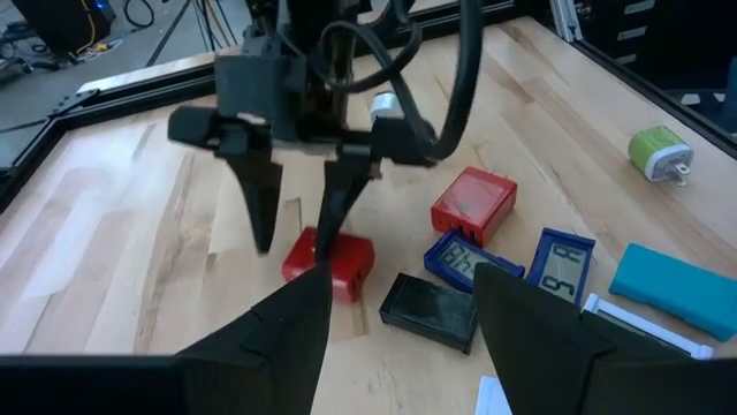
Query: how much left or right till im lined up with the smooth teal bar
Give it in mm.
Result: About 174 mm right.
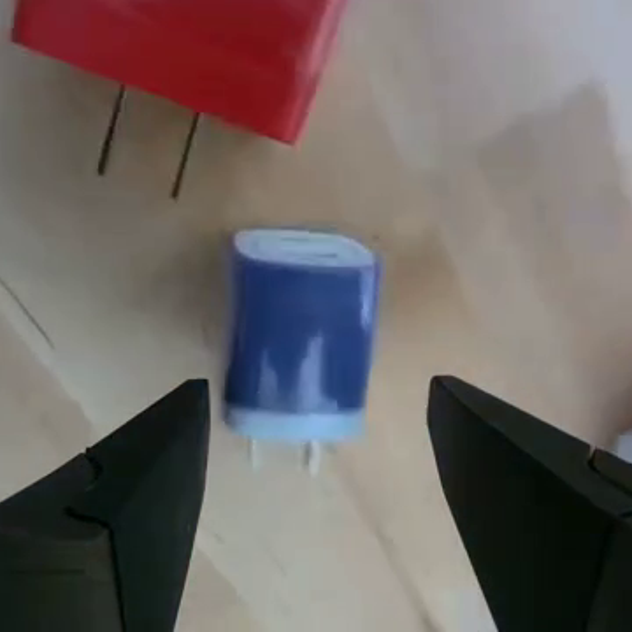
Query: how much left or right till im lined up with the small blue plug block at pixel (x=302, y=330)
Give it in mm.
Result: About 6 mm left.
